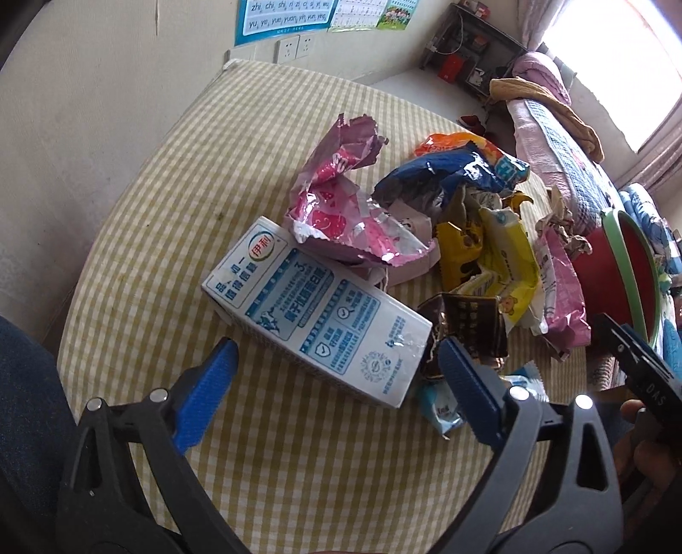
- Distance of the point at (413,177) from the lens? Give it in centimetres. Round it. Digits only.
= 16
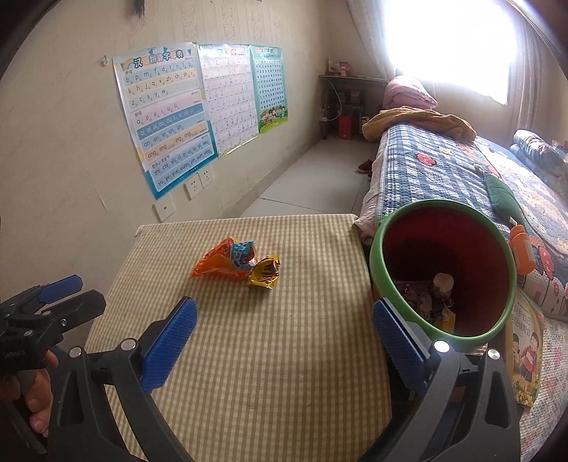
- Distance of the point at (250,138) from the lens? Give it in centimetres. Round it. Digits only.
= 117
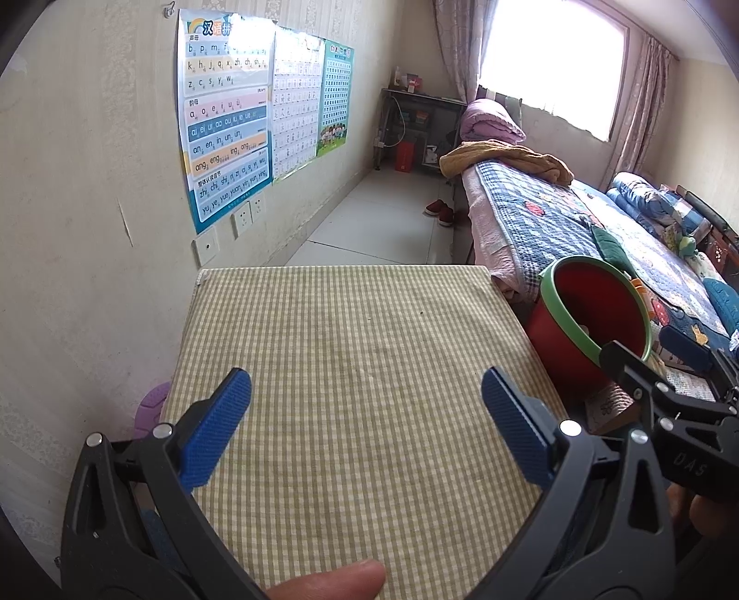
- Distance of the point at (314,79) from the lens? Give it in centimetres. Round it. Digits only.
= 93
